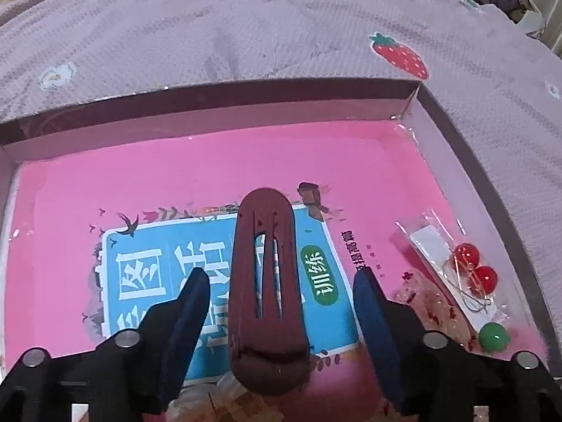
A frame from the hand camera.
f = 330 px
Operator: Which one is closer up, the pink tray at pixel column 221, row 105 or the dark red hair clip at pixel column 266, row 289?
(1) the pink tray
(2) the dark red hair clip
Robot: (2)
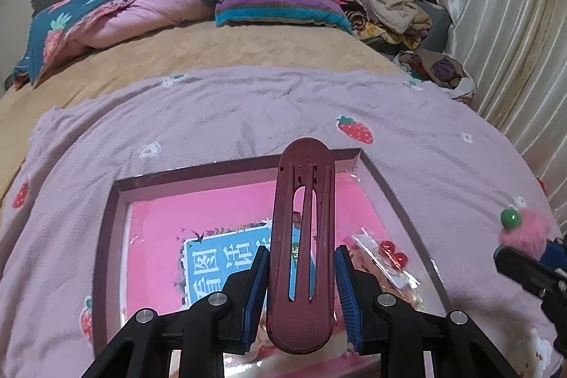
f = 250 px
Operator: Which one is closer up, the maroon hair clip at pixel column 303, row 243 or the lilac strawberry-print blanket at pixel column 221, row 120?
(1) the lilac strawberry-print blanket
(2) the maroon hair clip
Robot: (2)
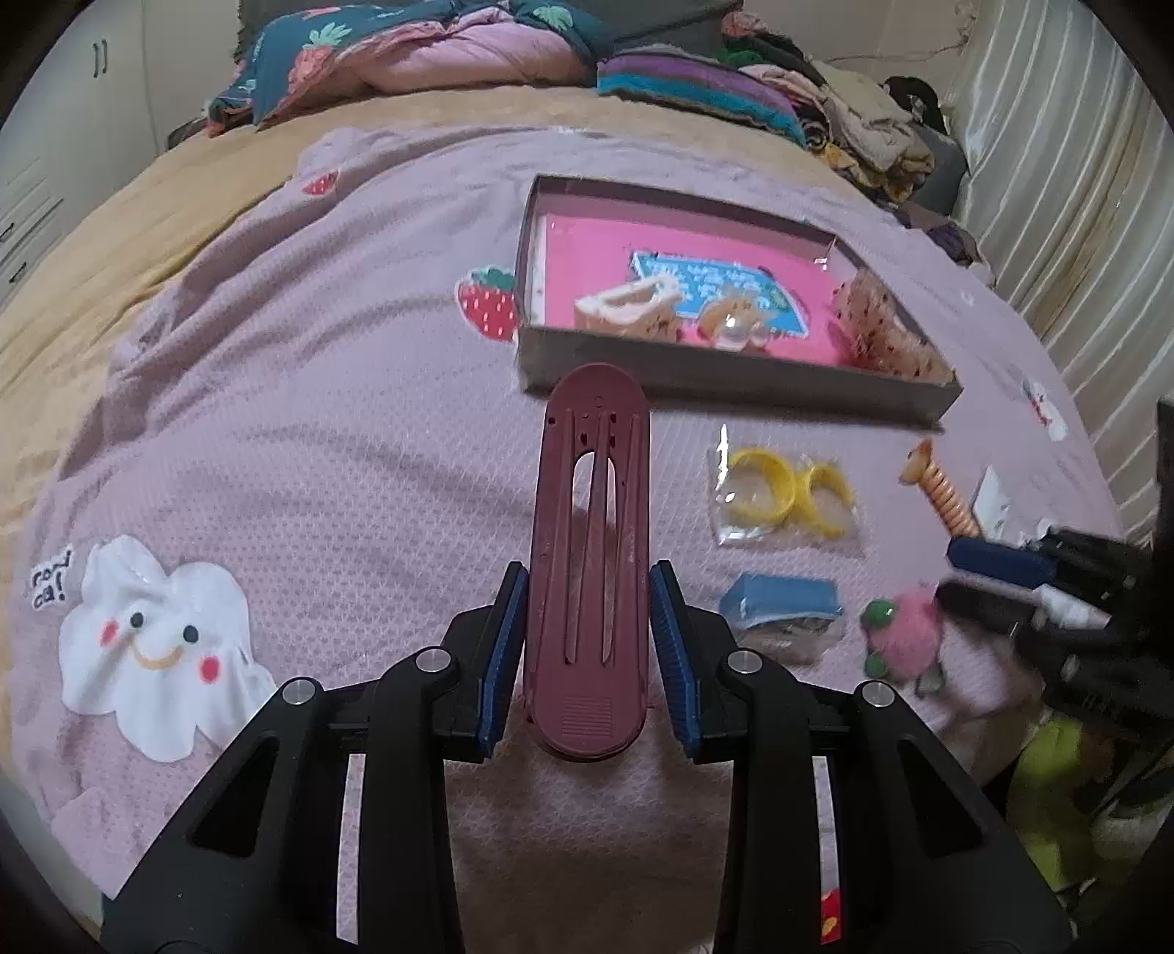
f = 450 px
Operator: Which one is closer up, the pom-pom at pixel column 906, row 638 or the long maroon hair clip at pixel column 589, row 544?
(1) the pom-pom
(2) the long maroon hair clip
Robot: (2)
